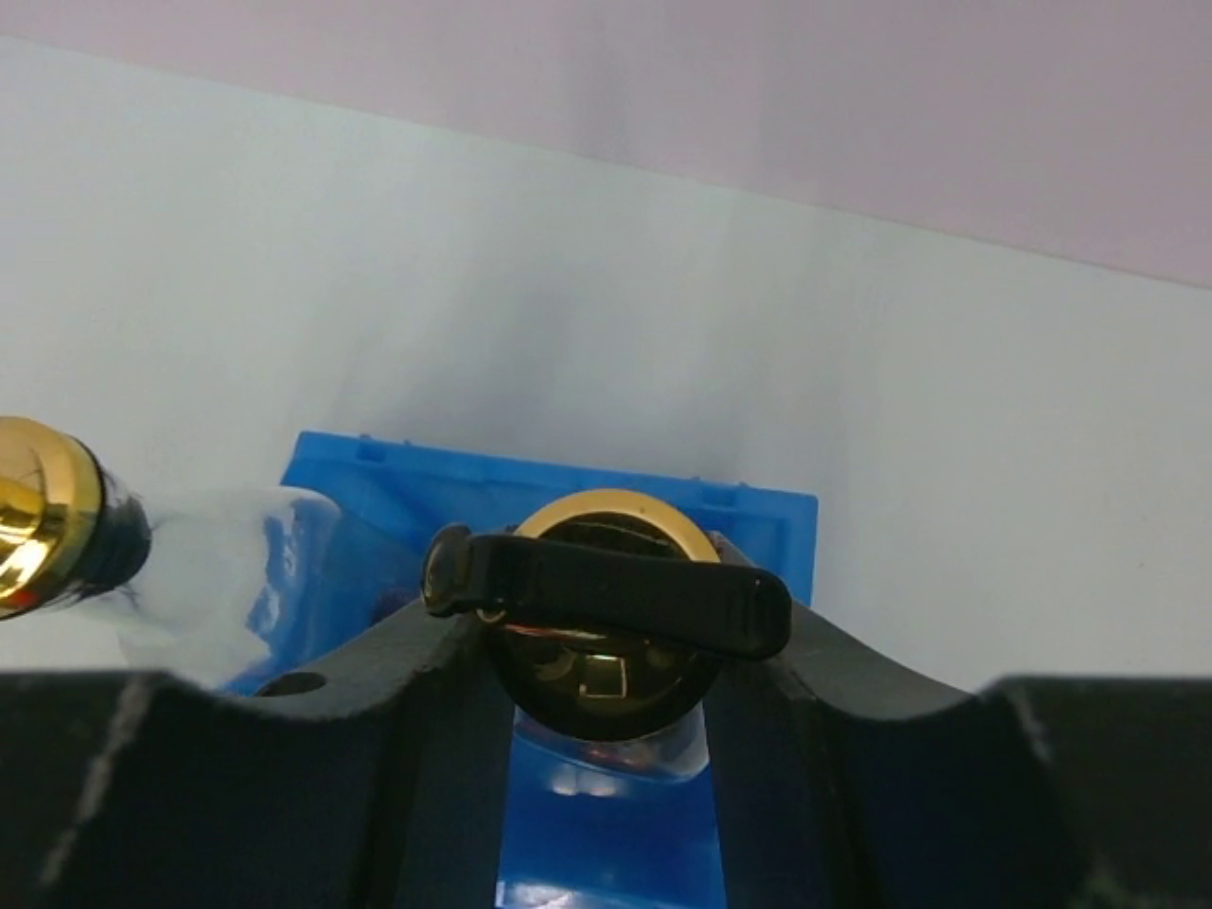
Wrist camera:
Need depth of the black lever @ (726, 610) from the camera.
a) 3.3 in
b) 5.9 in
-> a) 3.3 in
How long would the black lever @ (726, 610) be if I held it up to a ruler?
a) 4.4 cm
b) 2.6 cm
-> a) 4.4 cm
